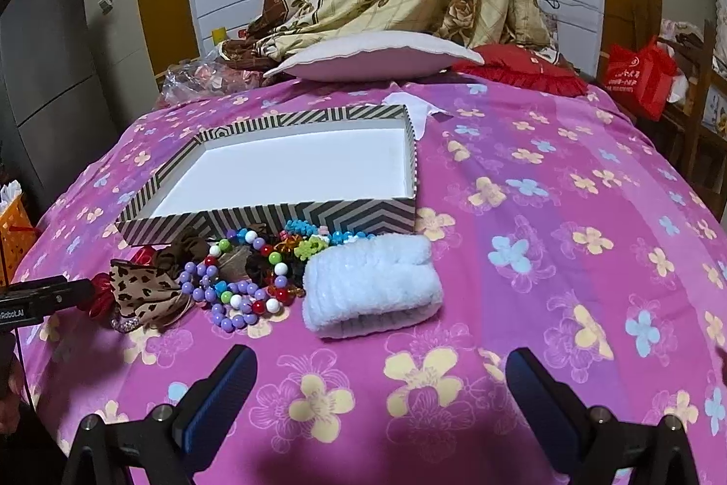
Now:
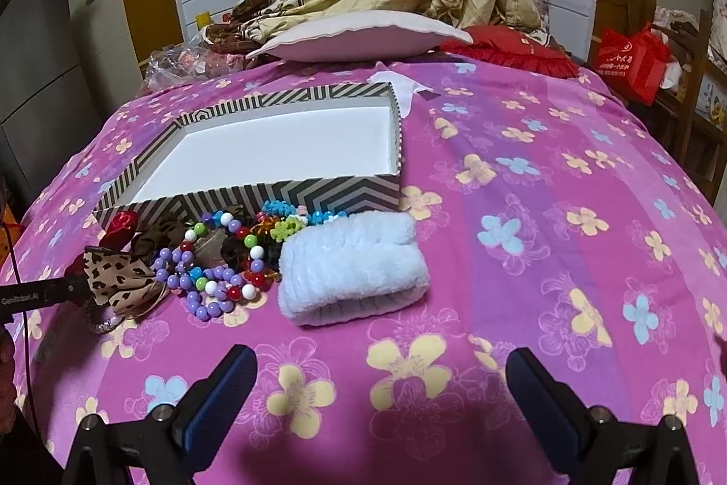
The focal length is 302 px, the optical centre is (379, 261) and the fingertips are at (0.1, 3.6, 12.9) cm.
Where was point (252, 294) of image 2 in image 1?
[276, 308]
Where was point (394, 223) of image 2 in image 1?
[411, 245]
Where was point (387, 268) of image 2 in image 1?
[405, 286]
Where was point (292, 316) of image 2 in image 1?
[316, 329]
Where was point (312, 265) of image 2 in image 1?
[335, 283]
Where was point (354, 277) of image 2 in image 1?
[375, 294]
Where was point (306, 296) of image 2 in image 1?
[330, 311]
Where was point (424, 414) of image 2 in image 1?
[437, 421]
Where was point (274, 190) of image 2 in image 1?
[297, 210]
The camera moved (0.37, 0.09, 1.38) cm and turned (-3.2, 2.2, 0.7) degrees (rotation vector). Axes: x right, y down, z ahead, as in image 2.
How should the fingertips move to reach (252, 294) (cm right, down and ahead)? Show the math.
Same point in image 1: (276, 308)
Lens distortion: too large to triangulate
Depth ≈ 17.8 cm
Right of the camera ≈ -8.0 cm
Down from the camera ≈ 2.1 cm
From the fingertips = (right, down, depth) − fingertips = (-8.0, 2.1, 17.8) − (0.1, 3.6, 12.9) = (-8.1, -1.5, 4.9) cm
Would the fingertips close on that exact spot? no
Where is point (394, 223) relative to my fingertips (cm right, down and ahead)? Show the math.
Same point in image 1: (411, 245)
Lens distortion: small
Corrected for the turn = (411, 245) rotated by (3.2, -2.2, -0.7) degrees = (399, 228)
Shift in x = 399 − 394 = 5 px, too small to triangulate
Depth ≈ 15.3 cm
Right of the camera = (x − centre x) × depth / focal length = (394 − 379) × 15.3 / 302 = 0.8 cm
Down from the camera = (y − centre y) × depth / focal length = (223 − 261) × 15.3 / 302 = -1.9 cm
From the fingertips = (right, down, depth) − fingertips = (0.8, -1.9, 15.3) − (0.1, 3.6, 12.9) = (0.7, -5.5, 2.4) cm
Would the fingertips close on that exact spot? no
